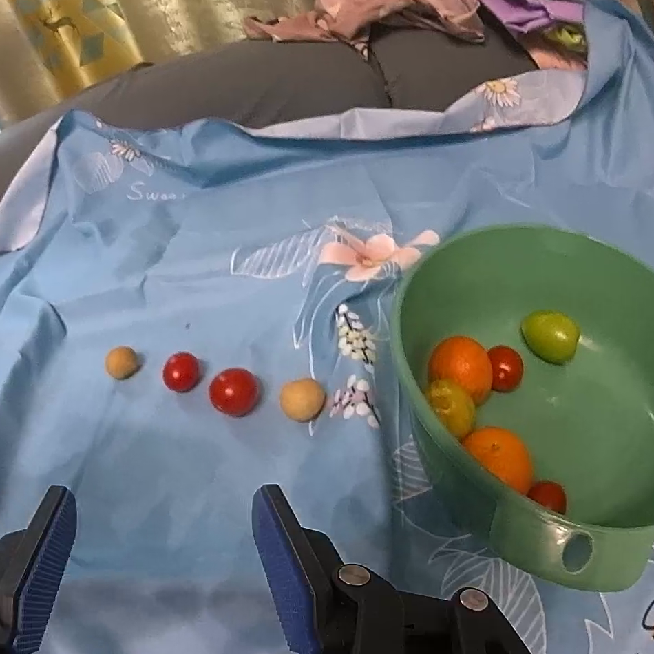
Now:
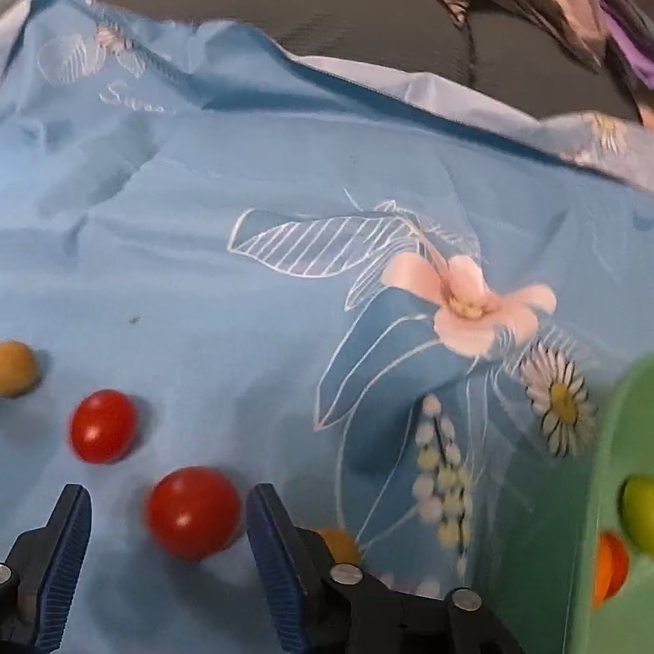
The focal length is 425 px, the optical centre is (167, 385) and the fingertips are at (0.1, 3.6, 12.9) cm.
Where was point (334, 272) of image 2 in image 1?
[293, 268]
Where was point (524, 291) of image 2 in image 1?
[416, 238]
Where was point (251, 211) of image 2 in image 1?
[240, 248]
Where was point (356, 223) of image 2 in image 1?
[299, 237]
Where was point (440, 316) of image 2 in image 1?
[353, 269]
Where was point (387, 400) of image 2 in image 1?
[325, 316]
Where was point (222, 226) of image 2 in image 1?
[225, 261]
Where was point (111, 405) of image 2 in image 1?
[183, 359]
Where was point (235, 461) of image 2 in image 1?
[255, 374]
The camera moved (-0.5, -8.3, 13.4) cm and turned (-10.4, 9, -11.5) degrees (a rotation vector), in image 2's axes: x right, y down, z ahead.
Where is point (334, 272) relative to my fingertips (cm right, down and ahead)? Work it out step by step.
Same point in image 1: (293, 268)
Lens distortion: noticeable, but triangulation still works here
Corrected for the turn = (293, 268) rotated by (10.4, -9, 11.5) degrees = (258, 209)
Parallax in x = 258 − 334 = -76 px
Pixels from centre = 258 − 167 = 91 px
Depth = (focal length × move right − pixels from centre × move ahead) ÷ parallax = (425 × (-0.5) − 91 × 13.4) ÷ (-76) = (-212.5 − 1219.4) ÷ (-76) = -1431.9 ÷ (-76) = 18.8 cm
Right of the camera ≈ 8.0 cm
Down from the camera ≈ -5.4 cm
Offset = (right, down, depth) − fingertips = (8.0, -5.4, 18.8) − (0.1, 3.6, 12.9) = (7.9, -9.0, 5.9) cm
Between the fingers? no
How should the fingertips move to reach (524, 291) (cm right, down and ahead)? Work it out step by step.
Same point in image 1: (416, 238)
Lens distortion: too large to triangulate
Depth by eye ≈ 15.6 cm
Right of the camera ≈ 18.2 cm
Down from the camera ≈ -4.8 cm
Offset = (right, down, depth) − fingertips = (18.2, -4.8, 15.6) − (0.1, 3.6, 12.9) = (18.1, -8.4, 2.7) cm
Between the fingers? no
